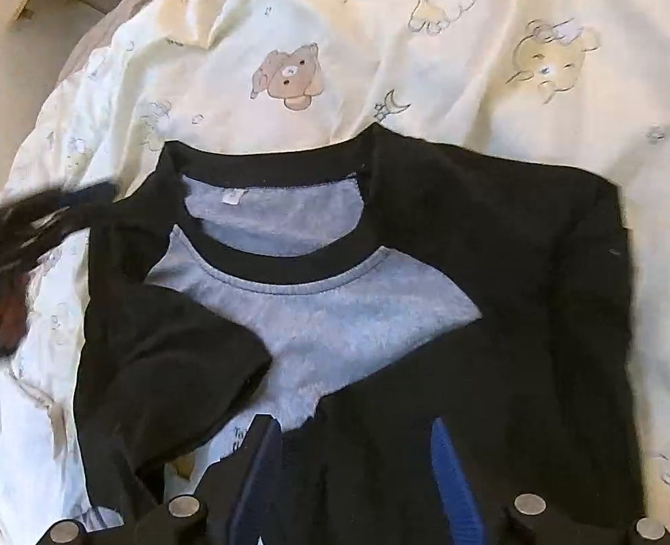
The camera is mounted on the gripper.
How far back from the lens is the spot at column 552, row 391?
[a] 6.0 in [b] 12.5 in [c] 25.9 in
=> a
How far back from the lens is the spot at column 489, row 440?
[a] 2.1 in [b] 6.1 in [c] 3.6 in [d] 10.5 in
=> b
How far back from the lens is the spot at column 267, row 283?
[a] 102.6 in [b] 9.8 in [c] 46.9 in [d] 21.5 in
=> b
